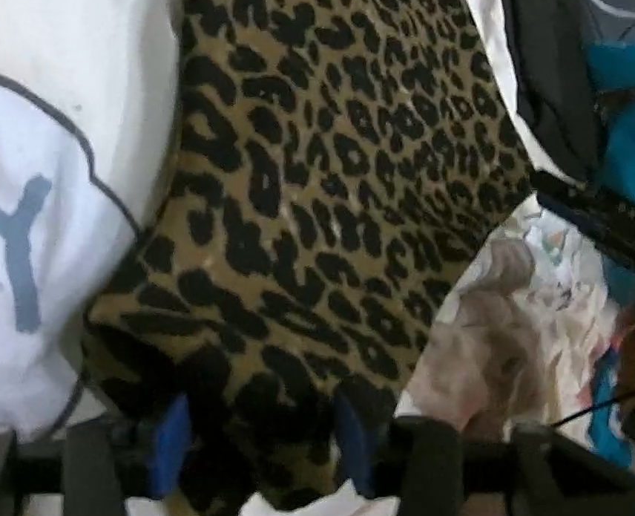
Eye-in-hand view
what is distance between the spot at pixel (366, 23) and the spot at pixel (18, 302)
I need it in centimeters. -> 24 cm
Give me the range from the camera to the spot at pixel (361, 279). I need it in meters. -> 0.26 m
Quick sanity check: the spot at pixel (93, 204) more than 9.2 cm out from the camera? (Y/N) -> Y
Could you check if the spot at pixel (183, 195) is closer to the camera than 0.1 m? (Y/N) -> N
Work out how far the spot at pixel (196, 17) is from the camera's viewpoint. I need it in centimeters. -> 19 cm
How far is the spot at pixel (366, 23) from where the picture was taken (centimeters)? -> 30 cm
